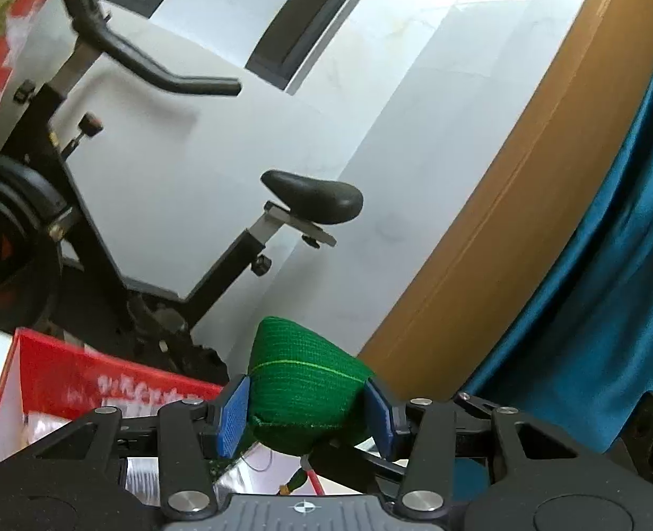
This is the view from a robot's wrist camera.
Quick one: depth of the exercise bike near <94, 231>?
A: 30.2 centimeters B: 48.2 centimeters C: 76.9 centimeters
C
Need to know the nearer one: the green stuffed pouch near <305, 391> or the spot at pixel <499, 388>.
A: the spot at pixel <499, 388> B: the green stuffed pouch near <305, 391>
B
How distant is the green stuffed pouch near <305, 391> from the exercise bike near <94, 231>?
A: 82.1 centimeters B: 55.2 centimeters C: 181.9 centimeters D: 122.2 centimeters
A
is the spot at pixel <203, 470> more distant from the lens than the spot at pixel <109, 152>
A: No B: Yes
A
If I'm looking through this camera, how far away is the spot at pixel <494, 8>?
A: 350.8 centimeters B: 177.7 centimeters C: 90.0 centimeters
C
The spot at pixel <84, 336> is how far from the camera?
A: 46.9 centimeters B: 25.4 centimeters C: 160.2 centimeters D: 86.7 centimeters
D
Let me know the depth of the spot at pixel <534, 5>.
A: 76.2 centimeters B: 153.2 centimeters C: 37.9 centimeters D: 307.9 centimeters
A
